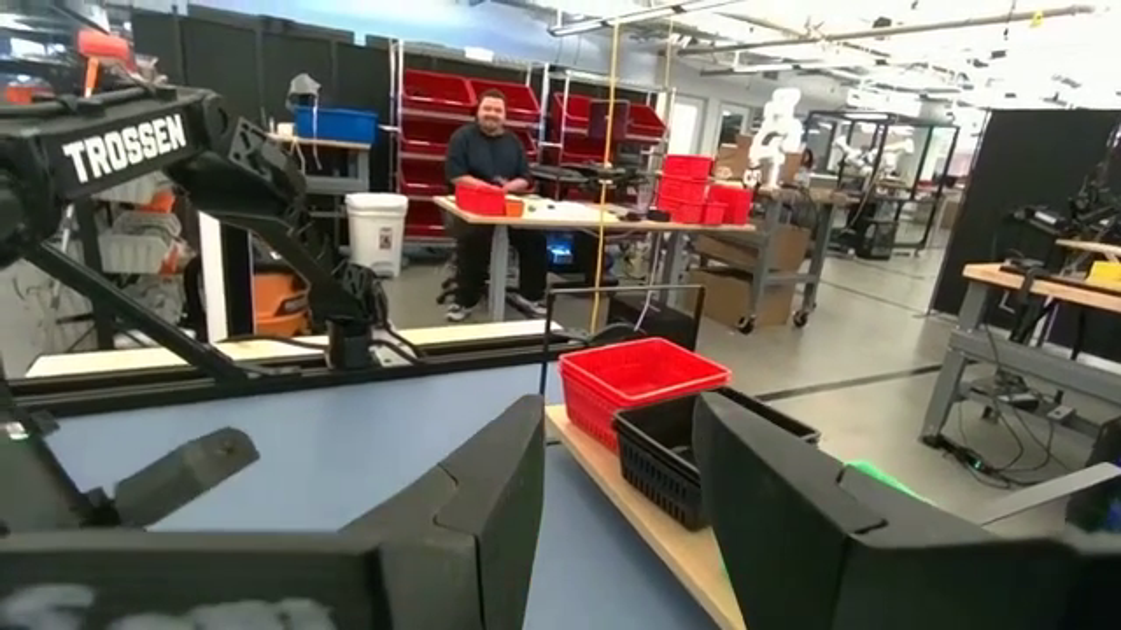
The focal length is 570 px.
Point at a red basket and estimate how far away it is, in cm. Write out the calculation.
Location: (627, 375)
Endpoints: (568, 407), (729, 374)
Apparent span = sqrt((729 - 568)**2 + (407 - 374)**2) = 164 px
Real span ~ 16.2 cm
Distance = focal length * real span / apparent span = 570 * 16.2 / 164 = 56.3 cm
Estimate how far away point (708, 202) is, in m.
3.085
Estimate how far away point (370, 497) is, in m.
0.508
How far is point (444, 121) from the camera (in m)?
4.029
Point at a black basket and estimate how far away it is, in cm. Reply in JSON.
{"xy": [668, 454], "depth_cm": 42.4}
